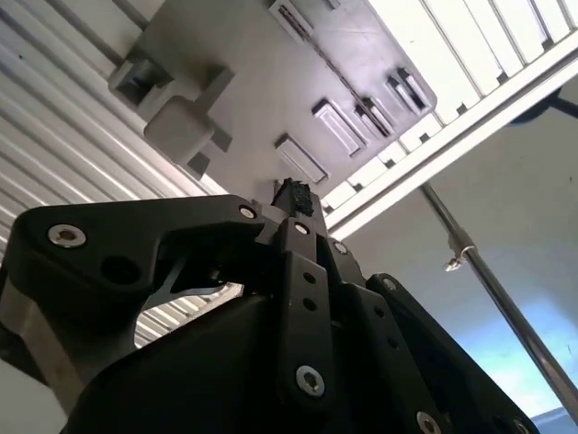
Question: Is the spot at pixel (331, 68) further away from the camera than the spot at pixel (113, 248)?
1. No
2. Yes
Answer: 2.

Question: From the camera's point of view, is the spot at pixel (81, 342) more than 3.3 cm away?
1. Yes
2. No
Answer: 1.

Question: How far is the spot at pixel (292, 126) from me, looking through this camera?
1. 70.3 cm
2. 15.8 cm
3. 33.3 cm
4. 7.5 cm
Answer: 3.

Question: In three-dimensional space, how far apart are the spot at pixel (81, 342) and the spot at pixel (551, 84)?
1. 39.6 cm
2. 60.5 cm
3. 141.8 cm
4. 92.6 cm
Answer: 1.

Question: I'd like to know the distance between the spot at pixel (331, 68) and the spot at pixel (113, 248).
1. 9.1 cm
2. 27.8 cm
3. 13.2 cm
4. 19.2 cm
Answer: 2.

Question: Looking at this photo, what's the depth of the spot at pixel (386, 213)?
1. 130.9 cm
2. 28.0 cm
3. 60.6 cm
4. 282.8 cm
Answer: 1.

